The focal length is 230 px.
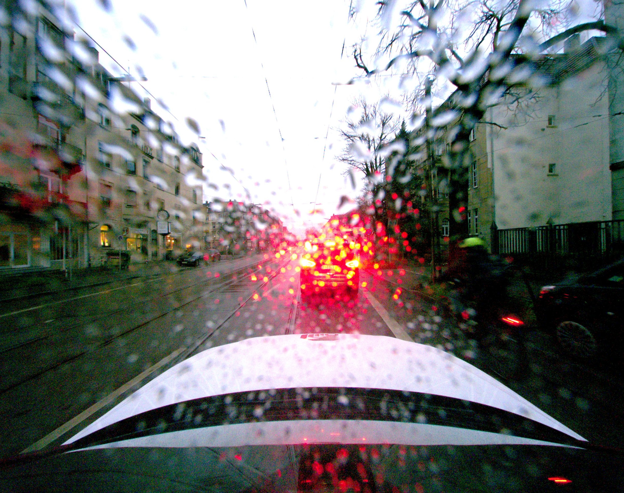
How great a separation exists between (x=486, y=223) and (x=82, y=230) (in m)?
32.0

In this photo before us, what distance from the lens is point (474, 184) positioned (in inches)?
796

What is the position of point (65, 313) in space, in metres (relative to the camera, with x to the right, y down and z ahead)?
(-6.41, 1.72, 5.96)

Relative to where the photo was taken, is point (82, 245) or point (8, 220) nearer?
point (8, 220)

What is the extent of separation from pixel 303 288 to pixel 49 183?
24405 millimetres

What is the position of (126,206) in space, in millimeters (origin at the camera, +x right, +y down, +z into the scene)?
(-18083, -3587, 22196)

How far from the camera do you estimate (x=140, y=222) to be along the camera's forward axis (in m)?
23.7

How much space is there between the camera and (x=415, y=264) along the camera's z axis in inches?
661

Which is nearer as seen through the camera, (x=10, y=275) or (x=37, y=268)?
(x=10, y=275)

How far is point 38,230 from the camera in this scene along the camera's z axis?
1534cm

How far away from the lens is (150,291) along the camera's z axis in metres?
8.93

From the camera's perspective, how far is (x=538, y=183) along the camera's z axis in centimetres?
1864

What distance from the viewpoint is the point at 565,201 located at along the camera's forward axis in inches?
725

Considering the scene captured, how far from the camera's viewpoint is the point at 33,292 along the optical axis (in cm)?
915

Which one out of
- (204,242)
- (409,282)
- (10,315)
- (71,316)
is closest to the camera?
(71,316)

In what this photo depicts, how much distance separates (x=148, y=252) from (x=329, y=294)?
87.6ft

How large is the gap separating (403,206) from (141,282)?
19.0 m

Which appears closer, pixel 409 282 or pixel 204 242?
pixel 409 282

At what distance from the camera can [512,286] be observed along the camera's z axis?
115 inches

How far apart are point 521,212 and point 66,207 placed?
112ft

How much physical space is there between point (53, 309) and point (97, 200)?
59.5 feet

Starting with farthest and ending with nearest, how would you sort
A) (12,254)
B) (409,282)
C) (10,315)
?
(12,254), (409,282), (10,315)

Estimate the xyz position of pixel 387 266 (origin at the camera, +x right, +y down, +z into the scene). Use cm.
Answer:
(470, 142, 1546)
